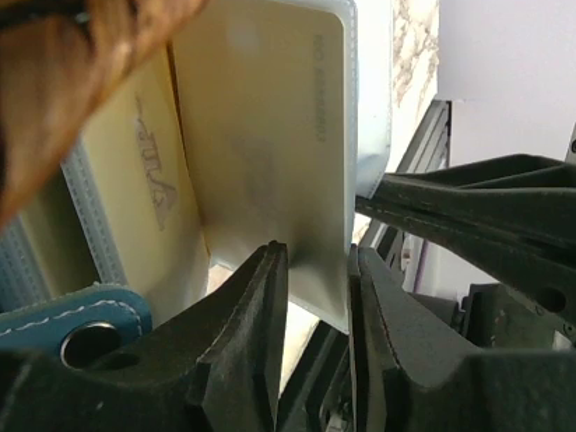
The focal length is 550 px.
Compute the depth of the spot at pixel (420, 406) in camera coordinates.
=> 4.6 centimeters
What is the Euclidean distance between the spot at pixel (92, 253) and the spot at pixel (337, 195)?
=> 5.6 centimeters
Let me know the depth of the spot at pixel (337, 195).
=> 12.8 centimeters
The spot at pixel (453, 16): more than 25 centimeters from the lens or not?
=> yes
